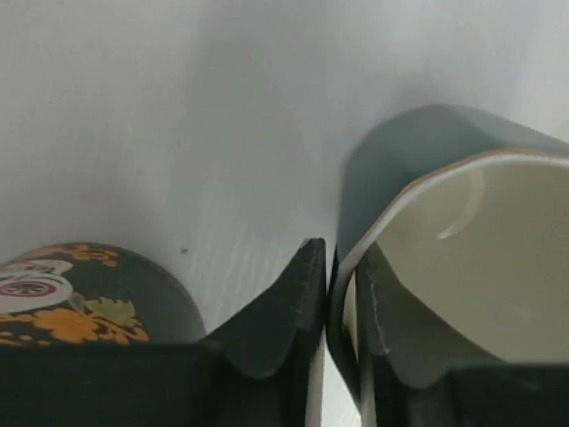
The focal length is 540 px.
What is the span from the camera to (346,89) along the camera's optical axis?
22.7cm

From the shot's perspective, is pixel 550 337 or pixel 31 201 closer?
pixel 550 337

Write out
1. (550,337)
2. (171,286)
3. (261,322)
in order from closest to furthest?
(261,322)
(550,337)
(171,286)

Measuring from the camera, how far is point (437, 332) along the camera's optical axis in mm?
83

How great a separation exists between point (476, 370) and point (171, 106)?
7.94 inches

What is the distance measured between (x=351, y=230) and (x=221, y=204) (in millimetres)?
56

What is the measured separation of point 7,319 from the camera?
0.137 meters

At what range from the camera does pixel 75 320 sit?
5.84 inches

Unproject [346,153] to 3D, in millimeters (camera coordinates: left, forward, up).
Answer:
(-27, 231, 26)

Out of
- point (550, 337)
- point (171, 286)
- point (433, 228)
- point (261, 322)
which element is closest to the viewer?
point (261, 322)

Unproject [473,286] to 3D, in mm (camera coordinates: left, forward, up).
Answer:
(-61, 171, -24)

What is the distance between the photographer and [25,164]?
0.222m

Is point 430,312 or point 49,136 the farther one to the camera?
point 49,136

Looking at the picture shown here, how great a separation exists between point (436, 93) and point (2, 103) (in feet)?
0.577

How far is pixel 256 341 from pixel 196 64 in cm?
16.3

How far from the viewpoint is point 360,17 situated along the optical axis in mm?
223

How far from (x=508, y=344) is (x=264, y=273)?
0.110 metres

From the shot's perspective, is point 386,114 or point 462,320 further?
point 386,114

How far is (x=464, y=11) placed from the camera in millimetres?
225

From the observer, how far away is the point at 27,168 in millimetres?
222

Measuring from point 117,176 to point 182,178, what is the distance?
2.6 centimetres

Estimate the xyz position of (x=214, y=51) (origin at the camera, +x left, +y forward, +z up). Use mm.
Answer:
(28, 221, 66)

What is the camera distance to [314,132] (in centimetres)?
22.9
